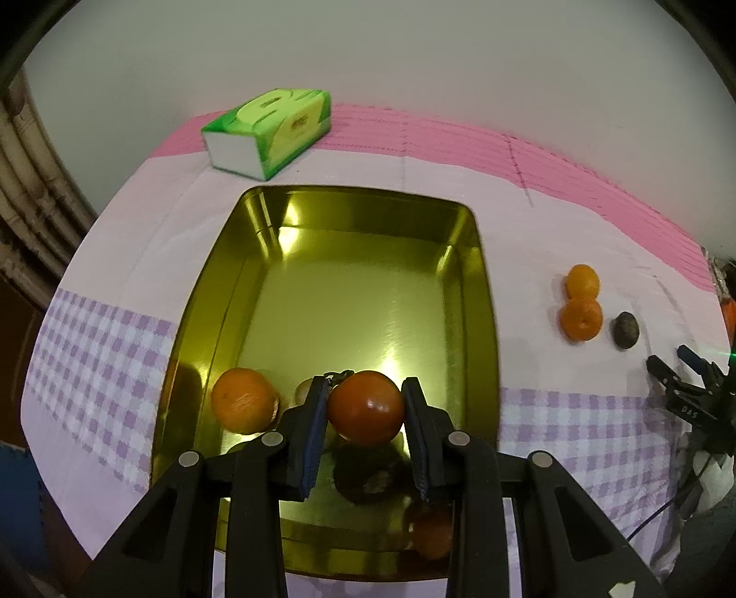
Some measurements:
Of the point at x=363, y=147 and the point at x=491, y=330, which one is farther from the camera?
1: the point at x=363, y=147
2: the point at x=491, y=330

1

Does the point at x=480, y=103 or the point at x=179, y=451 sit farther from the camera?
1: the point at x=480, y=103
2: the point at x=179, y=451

1

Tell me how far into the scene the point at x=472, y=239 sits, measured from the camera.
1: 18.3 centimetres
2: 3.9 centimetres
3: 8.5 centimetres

1

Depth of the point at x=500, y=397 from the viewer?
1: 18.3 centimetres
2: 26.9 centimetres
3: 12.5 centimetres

3

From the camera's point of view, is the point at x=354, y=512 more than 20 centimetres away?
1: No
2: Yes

1

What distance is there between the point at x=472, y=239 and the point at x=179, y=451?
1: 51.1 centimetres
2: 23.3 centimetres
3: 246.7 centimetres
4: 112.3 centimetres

2

